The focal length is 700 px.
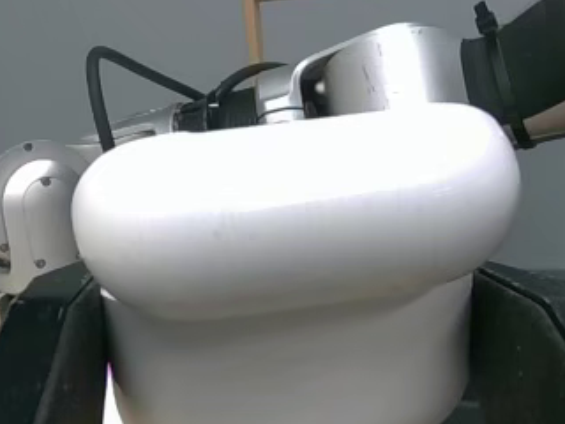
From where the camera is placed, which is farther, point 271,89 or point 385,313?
point 271,89

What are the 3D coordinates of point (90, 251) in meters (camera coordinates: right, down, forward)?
(-0.022, 0.004, 0.078)

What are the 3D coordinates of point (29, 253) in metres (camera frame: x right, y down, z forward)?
(-0.109, 0.018, 0.292)

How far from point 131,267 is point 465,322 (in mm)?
45

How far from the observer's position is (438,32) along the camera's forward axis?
0.930ft

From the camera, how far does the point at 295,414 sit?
94 millimetres

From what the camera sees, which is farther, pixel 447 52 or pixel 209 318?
pixel 447 52

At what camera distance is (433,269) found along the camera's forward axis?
0.268 ft

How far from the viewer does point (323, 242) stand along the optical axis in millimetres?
77

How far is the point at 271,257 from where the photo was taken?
7.7 cm

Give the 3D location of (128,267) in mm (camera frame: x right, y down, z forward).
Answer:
(-17, 6, 76)

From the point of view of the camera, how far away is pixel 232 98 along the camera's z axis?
305 mm

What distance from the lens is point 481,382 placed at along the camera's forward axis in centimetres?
9.5

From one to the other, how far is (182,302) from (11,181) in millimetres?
237

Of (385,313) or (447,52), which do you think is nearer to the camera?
(385,313)

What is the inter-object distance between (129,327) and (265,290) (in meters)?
0.020

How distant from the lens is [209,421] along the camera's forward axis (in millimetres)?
93

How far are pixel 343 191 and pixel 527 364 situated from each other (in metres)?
0.029

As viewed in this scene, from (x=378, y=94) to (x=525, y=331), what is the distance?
7.99 inches

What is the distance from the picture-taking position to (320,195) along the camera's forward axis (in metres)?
0.077
